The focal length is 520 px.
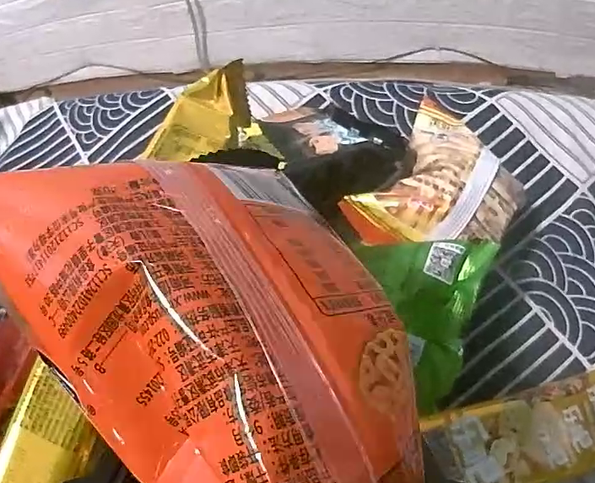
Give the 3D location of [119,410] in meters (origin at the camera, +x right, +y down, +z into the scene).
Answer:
(-0.028, 0.026, 0.075)

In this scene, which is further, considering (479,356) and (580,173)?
(580,173)

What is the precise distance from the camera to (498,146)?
27.6cm

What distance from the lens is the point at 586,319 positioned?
228 mm

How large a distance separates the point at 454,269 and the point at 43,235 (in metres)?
0.156

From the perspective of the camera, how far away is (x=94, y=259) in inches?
3.12

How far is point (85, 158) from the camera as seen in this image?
1.079 ft

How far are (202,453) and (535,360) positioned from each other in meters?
0.201

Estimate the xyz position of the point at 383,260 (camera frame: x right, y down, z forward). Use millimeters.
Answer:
(34, 7, 202)

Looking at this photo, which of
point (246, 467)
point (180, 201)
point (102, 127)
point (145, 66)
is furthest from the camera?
point (145, 66)

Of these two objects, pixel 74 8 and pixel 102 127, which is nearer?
pixel 102 127

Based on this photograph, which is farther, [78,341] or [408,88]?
[408,88]

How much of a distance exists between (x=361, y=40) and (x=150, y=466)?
2.760 ft

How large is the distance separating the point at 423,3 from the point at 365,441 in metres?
0.785

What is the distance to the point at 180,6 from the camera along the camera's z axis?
0.813 meters

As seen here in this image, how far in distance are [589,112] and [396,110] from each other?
12.0 cm

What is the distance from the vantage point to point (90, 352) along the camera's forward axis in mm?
77

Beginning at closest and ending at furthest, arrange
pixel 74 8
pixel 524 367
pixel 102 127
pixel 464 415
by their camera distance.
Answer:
pixel 464 415 → pixel 524 367 → pixel 102 127 → pixel 74 8

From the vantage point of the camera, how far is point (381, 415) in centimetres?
8.3

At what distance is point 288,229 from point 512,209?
0.155 meters

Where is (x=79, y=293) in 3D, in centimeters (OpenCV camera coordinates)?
(-3.5, 0.8, 7.8)

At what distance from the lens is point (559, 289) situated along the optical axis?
9.41 inches

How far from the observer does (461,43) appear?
30.49 inches
